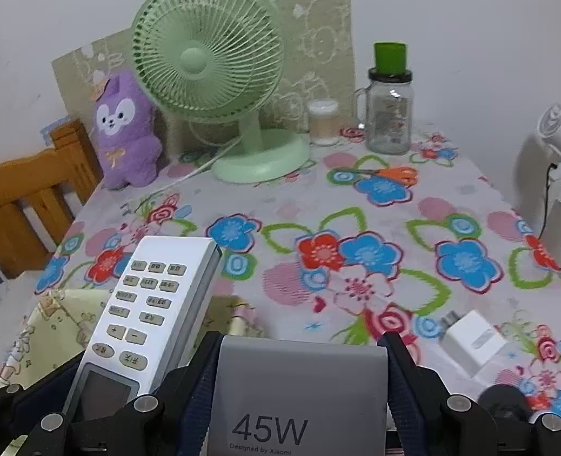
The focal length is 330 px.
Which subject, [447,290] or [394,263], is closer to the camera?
[447,290]

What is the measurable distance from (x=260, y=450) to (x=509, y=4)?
2.655ft

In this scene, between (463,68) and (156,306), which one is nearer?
(156,306)

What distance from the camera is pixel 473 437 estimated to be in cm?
5.4

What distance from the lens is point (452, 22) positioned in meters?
0.499

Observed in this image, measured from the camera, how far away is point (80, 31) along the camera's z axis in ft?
1.580

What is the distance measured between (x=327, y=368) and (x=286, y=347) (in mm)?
15

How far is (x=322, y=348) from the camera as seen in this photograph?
3.99 inches

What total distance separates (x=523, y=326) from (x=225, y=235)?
1.184ft

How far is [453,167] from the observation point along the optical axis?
0.480 metres

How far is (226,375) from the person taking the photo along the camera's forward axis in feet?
0.328

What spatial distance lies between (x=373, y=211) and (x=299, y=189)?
0.118 meters

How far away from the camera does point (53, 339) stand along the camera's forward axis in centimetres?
23.7

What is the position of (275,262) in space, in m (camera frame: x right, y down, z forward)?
(-0.005, 0.038, 0.371)

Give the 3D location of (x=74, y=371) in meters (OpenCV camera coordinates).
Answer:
(-0.092, 0.060, 0.116)

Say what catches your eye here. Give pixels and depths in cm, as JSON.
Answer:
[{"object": "small white charger", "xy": [475, 341], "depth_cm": 22.7}, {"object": "tabletop", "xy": [413, 208], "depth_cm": 41.2}, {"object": "grey power bank", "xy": [300, 403], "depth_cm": 9.1}]

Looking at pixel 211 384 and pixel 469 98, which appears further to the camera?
pixel 469 98

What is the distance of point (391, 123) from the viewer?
0.495 metres
